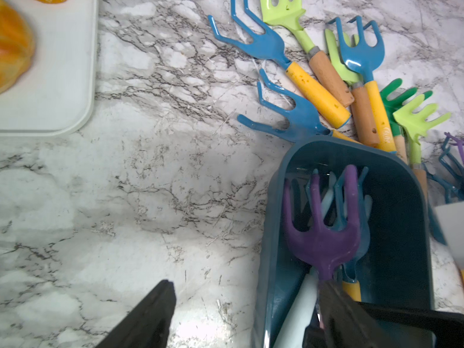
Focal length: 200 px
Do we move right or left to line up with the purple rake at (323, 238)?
right
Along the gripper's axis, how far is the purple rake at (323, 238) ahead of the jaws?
9.3 cm
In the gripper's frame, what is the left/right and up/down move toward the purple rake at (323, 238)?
8.1 cm right and 5.7 cm down
